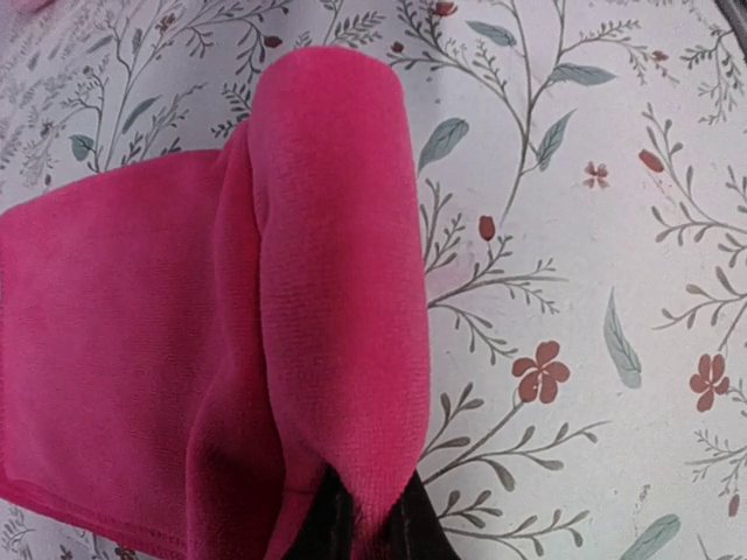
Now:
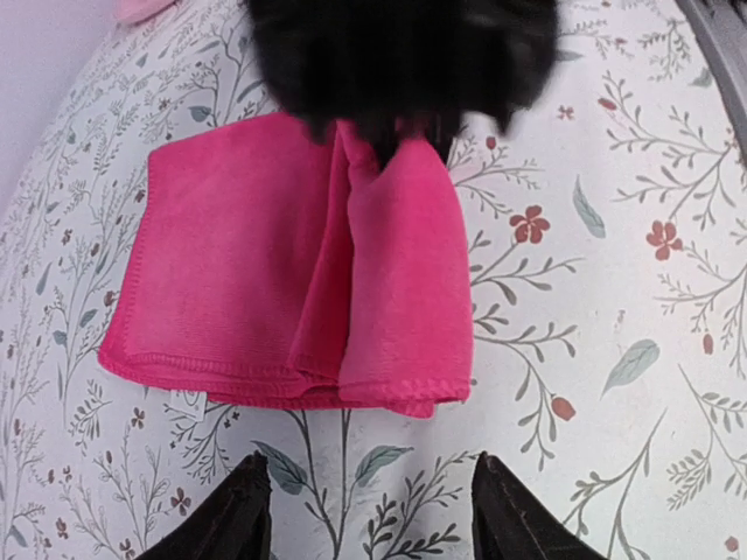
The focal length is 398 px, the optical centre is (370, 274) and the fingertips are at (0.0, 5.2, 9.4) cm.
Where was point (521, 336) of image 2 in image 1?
[516, 529]
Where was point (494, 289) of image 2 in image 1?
[484, 471]
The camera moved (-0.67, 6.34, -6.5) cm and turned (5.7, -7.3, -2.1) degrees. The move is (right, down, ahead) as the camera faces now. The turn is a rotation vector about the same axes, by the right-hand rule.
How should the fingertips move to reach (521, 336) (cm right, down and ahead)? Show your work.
In image 1: (516, 529)
Lens distortion: too large to triangulate
Depth by eye ≈ 14.8 cm
Right of the camera ≈ 5.9 cm
Down from the camera ≈ 2.5 cm
From the fingertips = (right, down, depth) - fingertips = (5.9, 2.5, 14.8) - (0.0, 5.2, 9.4) = (5.9, -2.7, 5.4) cm
Between the fingers? no
